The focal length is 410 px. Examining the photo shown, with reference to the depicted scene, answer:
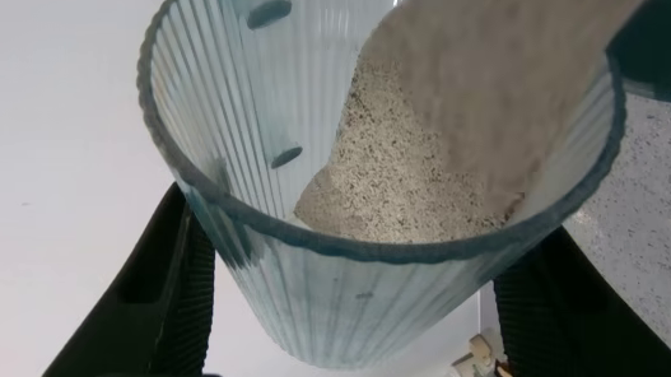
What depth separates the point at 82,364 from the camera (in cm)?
6.4

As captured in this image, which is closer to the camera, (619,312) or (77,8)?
(619,312)

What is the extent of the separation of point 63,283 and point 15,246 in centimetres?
6.0

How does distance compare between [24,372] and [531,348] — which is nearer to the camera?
[531,348]

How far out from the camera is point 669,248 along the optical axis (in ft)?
0.947

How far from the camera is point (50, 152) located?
12.17 inches

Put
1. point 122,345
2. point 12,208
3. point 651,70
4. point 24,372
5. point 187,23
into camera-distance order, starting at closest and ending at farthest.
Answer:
point 122,345
point 187,23
point 651,70
point 12,208
point 24,372

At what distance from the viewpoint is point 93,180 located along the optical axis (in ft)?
1.106

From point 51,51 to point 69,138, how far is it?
6.8 centimetres

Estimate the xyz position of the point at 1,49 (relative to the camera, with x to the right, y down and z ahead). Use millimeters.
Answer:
(-221, -92, 259)

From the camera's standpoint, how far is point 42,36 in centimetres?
26.4

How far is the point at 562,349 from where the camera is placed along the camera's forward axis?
3.05 inches

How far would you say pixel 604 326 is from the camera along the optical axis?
0.076 m

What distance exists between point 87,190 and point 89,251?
0.227 feet

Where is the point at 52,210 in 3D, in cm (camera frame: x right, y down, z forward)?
(-24.2, 1.9, 33.6)

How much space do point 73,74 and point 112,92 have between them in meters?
0.028

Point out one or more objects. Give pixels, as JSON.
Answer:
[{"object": "cup", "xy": [334, 274]}, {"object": "powder", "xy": [448, 134]}]

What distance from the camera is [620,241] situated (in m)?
0.333
